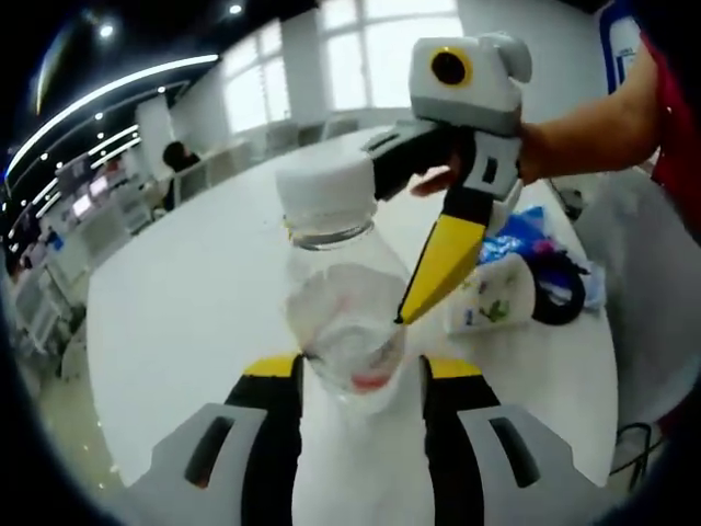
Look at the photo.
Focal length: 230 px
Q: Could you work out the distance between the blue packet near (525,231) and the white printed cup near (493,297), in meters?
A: That's roughly 0.140 m.
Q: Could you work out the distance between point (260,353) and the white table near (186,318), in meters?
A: That's roughly 0.140 m.
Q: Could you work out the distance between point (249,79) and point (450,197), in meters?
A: That's roughly 4.206 m.
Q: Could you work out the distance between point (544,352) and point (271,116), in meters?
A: That's roughly 3.877 m.
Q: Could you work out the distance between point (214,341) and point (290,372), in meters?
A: That's roughly 0.192 m.
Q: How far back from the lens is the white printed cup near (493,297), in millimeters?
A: Somewhere near 170 mm.
